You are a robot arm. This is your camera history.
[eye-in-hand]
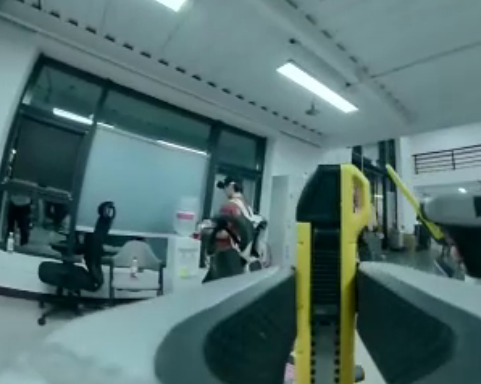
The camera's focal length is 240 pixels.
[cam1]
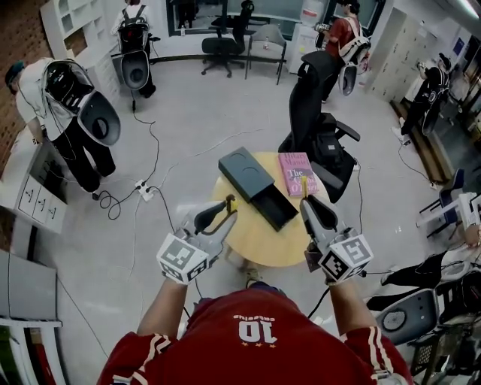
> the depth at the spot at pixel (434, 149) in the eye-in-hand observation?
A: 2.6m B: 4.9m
B
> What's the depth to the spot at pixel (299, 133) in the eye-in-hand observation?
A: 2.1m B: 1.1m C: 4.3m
C
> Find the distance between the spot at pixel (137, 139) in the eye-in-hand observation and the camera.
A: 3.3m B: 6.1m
A
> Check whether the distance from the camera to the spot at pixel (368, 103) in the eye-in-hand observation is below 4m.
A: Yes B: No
A
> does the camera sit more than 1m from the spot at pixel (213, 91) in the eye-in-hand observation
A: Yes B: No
A
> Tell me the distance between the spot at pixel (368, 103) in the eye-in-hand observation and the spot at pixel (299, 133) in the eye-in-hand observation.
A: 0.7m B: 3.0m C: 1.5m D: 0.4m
C
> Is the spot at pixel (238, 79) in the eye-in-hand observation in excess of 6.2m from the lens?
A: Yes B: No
B
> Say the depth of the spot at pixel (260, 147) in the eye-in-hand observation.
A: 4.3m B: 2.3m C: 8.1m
A
